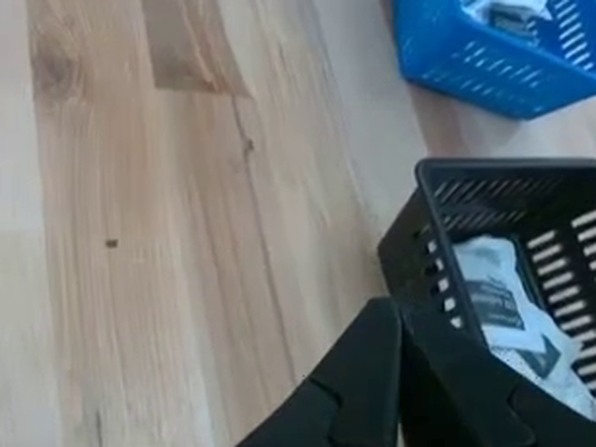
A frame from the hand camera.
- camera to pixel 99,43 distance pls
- About 240 mm from the camera.
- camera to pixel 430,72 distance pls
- About 306 mm from the camera.
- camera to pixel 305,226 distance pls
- About 249 mm from the camera.
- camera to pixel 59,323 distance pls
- About 192 mm from the camera.
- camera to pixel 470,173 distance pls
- About 232 mm from the camera.
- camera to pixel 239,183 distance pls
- About 243 mm from the camera.
